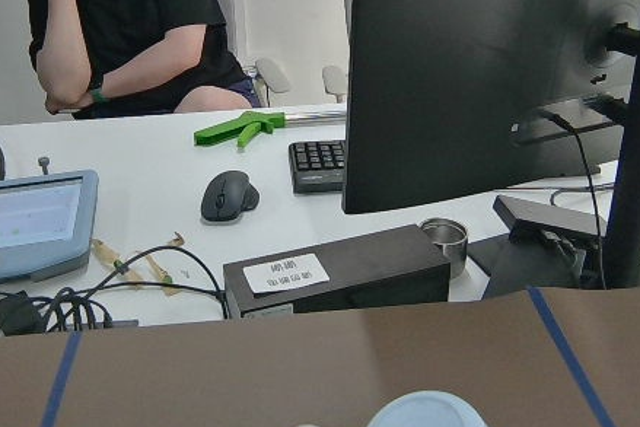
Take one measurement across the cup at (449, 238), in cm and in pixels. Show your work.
Physical size ≈ 6.2 cm
Edge pixels: (437, 218), (464, 262)
Size in the image = √((464 - 437)² + (262 - 218)²) = 52 px
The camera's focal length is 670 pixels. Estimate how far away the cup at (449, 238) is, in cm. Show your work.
Depth = focal length × physical size / size in the image = 670 × 6.2 / 52 = 79.9 cm
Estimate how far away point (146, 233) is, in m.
0.889
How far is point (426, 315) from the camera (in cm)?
57.7
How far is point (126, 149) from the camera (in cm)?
111.7
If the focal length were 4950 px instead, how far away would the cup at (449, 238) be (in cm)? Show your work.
Depth = focal length × physical size / size in the image = 4950 × 6.2 / 52 = 590.2 cm
